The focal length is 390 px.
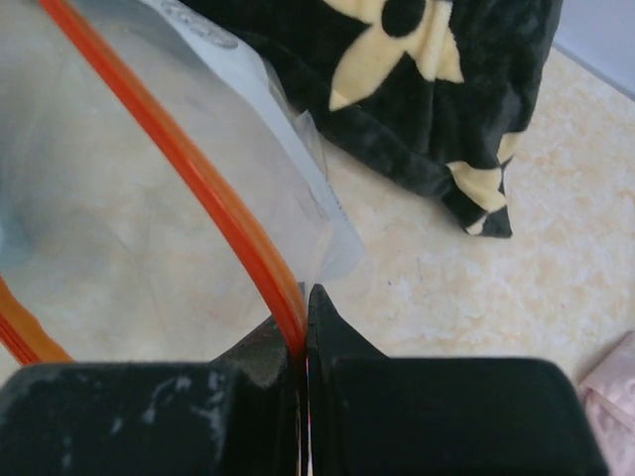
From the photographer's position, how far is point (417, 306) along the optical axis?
1.302ft

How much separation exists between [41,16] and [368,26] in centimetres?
27.4

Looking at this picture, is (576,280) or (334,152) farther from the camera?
(576,280)

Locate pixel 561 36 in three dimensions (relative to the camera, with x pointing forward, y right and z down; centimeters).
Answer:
(53.8, 34.1, -28.7)

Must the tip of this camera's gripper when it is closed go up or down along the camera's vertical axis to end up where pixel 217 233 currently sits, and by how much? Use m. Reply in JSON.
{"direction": "up", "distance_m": 0.027}

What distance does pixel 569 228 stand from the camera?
48.6 cm

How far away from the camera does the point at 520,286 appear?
1.462 ft

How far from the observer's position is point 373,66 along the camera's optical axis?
0.296 m

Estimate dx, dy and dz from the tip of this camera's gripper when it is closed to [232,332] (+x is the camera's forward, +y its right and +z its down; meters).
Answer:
(0.185, -0.069, 0.058)

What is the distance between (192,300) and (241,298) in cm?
4.1

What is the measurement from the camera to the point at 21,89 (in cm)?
30.9

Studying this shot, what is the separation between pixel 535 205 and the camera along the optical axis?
473mm

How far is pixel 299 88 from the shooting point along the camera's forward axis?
1.068 ft

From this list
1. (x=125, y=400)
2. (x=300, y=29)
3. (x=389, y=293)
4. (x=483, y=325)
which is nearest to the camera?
(x=125, y=400)

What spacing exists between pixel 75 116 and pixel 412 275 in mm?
338

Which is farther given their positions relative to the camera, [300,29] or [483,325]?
[483,325]

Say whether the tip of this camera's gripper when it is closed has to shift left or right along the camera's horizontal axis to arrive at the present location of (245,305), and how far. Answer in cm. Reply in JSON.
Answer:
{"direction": "left", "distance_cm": 5.9}

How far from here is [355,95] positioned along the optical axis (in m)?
0.320

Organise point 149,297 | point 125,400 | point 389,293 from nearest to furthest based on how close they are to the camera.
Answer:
point 125,400 → point 149,297 → point 389,293

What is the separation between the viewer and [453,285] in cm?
41.5

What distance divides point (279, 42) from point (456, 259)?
27.9cm

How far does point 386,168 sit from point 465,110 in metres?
0.083

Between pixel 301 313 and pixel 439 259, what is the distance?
0.330 m

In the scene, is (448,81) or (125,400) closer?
(125,400)

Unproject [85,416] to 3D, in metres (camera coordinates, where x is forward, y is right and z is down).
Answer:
(0.031, -0.019, 0.014)

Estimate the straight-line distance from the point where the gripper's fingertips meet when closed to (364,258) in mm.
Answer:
241

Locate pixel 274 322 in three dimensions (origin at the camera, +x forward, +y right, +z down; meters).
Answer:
(0.105, -0.012, 0.022)
